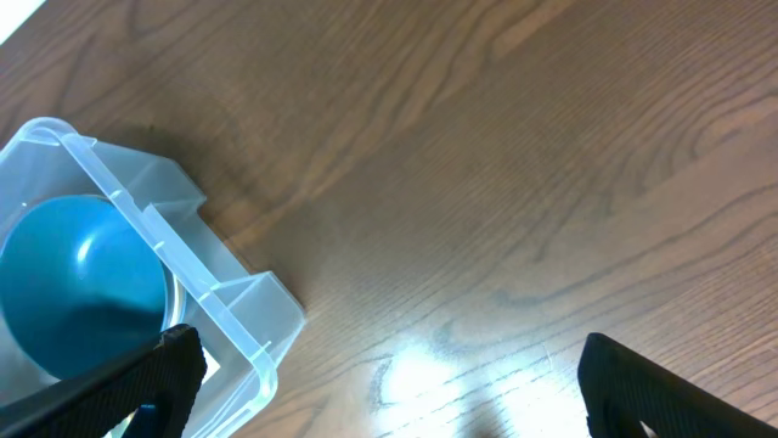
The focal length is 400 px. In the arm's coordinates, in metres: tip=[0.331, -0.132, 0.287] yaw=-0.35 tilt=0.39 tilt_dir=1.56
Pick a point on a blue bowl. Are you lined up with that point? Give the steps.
Blue bowl: pixel (82, 273)
Going straight down, the gripper lands at: (428, 236)
Offset right in the image ~ -0.354 m
Offset up in the image ~ -0.042 m
Image right, in the arm's axes = (cos(yaw), sin(yaw)) = (cos(-0.35), sin(-0.35)) = (0.939, -0.343)
Image up, in the arm's axes = (-sin(yaw), cos(yaw)) = (0.343, 0.939)
Move = offset right * image right + offset up * image up = -0.354 * (0.939, -0.343) + (-0.042) * (0.343, 0.939) = (-0.347, 0.082) m
New position = tip + move = (0.331, -0.132) + (-0.347, 0.082) = (-0.016, -0.050) m
Length of the move = sqrt((-0.347)**2 + 0.082**2) = 0.357 m
Lined up (within 0.02 m)? 0.357 >= 0.02, so no
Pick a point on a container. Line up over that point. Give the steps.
Container: pixel (57, 163)
Going straight down, the gripper lands at: (428, 236)
Offset right in the image ~ -0.305 m
Offset up in the image ~ 0.065 m
Image right, in the arm's axes = (cos(yaw), sin(yaw)) = (cos(-0.35), sin(-0.35)) = (0.939, -0.343)
Image up, in the arm's axes = (-sin(yaw), cos(yaw)) = (0.343, 0.939)
Move = offset right * image right + offset up * image up = -0.305 * (0.939, -0.343) + 0.065 * (0.343, 0.939) = (-0.264, 0.166) m
New position = tip + move = (0.331, -0.132) + (-0.264, 0.166) = (0.067, 0.034) m
Length of the move = sqrt((-0.264)**2 + 0.166**2) = 0.312 m
Lined up before the move (within 0.02 m)? 0.312 >= 0.02, so no
